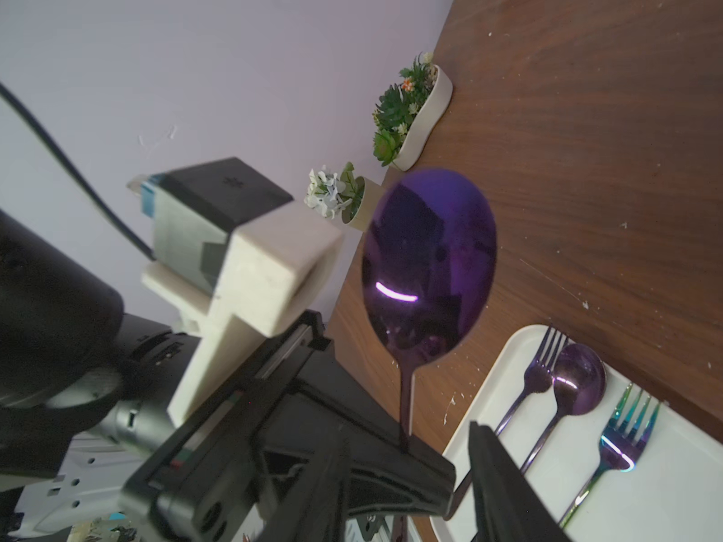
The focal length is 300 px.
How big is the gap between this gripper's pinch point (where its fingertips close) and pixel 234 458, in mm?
56

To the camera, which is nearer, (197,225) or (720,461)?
(197,225)

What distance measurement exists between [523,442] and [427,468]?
17.8cm

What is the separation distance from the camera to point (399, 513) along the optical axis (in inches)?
5.21

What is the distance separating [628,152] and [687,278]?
0.351ft

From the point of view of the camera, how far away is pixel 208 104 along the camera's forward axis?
551 mm

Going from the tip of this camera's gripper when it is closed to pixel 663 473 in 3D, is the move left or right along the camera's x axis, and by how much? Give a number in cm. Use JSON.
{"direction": "right", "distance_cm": 17.4}

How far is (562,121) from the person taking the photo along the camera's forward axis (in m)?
0.29

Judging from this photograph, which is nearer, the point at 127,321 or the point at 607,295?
the point at 127,321

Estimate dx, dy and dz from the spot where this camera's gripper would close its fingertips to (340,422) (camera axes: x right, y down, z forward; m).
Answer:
(-0.019, 0.006, 0.030)

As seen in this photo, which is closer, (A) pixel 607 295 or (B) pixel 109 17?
(A) pixel 607 295

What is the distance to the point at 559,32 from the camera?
315 millimetres

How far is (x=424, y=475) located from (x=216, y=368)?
0.290ft

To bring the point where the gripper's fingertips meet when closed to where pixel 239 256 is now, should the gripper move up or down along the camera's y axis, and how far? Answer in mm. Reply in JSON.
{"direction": "up", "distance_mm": 55}

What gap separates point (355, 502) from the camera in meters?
0.13

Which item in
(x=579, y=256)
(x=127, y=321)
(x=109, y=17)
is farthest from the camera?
(x=109, y=17)

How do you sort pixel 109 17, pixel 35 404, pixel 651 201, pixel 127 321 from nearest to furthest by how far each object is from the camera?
pixel 35 404 < pixel 127 321 < pixel 651 201 < pixel 109 17

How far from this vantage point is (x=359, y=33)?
0.58m

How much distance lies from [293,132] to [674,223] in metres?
0.58

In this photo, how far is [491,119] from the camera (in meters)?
0.38

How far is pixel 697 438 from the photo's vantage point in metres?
0.16

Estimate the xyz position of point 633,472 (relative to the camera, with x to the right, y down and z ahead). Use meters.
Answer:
(0.177, 0.122, 0.178)

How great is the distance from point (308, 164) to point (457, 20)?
356 mm

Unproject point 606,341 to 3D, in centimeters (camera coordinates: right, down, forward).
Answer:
(18.5, 5.0, 21.1)

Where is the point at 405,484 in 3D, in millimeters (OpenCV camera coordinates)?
(18, 78, 118)

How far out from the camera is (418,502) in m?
0.12

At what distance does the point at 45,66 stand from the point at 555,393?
0.75 m
